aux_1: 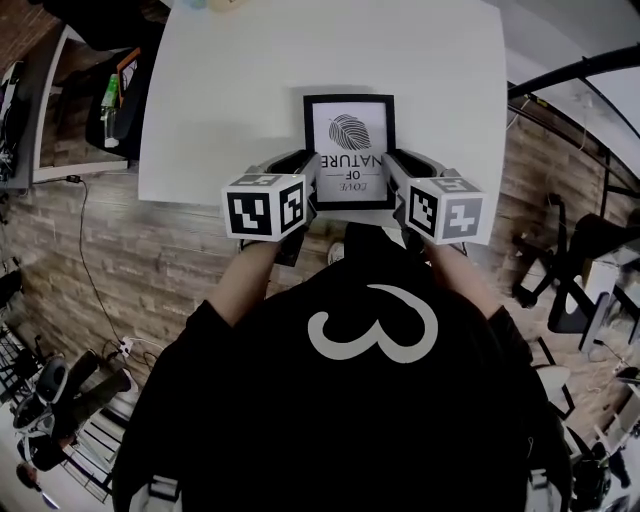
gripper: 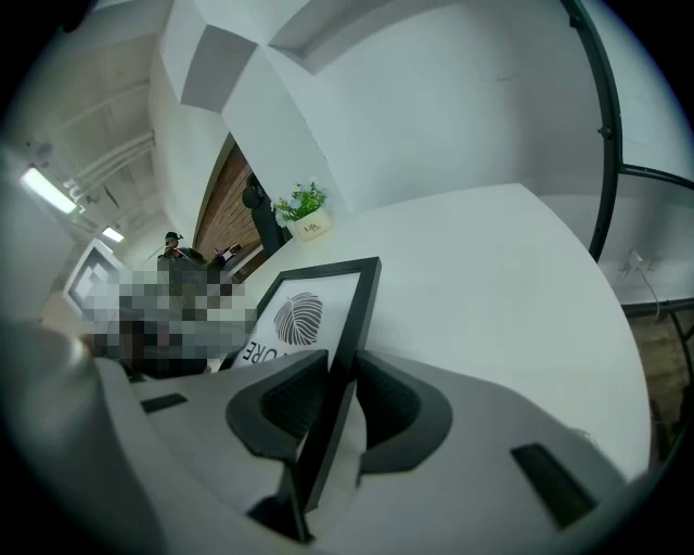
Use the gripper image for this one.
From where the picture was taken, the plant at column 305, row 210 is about 48.3 centimetres away.
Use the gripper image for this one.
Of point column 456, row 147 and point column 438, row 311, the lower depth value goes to point column 438, row 311.
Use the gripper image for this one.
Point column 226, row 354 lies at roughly 13.8 centimetres from the camera.
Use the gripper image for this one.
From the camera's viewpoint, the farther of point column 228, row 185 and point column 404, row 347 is point column 228, row 185.
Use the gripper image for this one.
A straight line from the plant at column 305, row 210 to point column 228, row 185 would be 118.5 centimetres long.
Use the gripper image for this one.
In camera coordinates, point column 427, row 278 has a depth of 18.7 centimetres.
